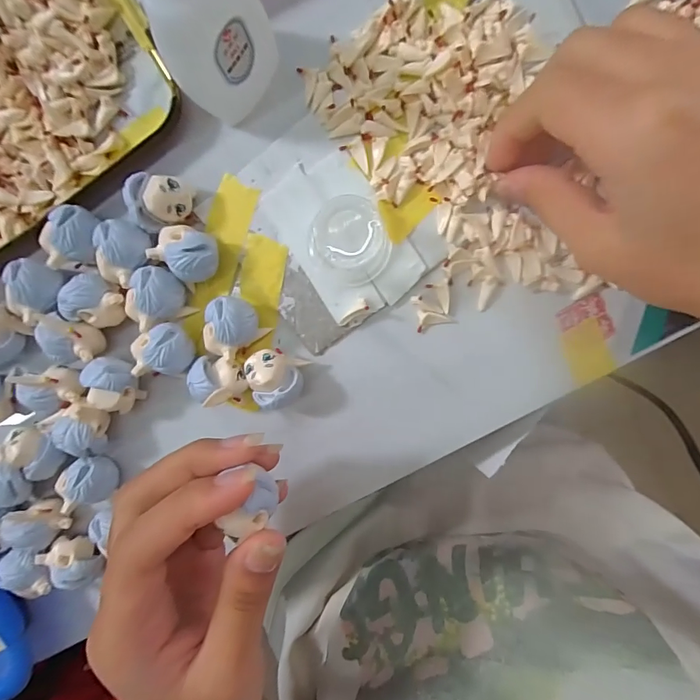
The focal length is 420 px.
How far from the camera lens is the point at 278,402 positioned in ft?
0.618

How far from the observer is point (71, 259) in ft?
0.632

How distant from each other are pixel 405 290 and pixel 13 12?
205 millimetres

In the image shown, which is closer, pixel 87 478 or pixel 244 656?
pixel 244 656

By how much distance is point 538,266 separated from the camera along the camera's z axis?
192 millimetres

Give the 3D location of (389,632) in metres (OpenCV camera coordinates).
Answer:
(0.025, 0.175, 0.258)

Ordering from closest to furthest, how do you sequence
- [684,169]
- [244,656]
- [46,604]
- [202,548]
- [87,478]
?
[684,169] < [244,656] < [202,548] < [87,478] < [46,604]

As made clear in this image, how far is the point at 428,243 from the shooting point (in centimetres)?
19.6

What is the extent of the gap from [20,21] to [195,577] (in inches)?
9.73

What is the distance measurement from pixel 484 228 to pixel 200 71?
0.422 ft

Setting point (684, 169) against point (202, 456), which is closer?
point (684, 169)

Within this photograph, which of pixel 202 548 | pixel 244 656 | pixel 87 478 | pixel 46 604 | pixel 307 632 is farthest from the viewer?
pixel 307 632

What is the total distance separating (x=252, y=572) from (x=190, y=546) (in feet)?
0.141

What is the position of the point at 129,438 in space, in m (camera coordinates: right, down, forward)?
(-0.114, 0.046, 0.214)

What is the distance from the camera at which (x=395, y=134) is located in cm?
18.8

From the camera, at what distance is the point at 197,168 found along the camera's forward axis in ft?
0.635

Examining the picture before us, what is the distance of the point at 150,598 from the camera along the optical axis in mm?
130

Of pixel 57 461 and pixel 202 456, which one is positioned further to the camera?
pixel 57 461

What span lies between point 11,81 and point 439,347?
227mm

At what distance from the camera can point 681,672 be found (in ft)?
0.540

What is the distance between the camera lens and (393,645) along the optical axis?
0.252 meters

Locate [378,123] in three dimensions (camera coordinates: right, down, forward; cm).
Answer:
(1.2, -10.0, 18.8)

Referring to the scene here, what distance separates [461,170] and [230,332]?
123 millimetres
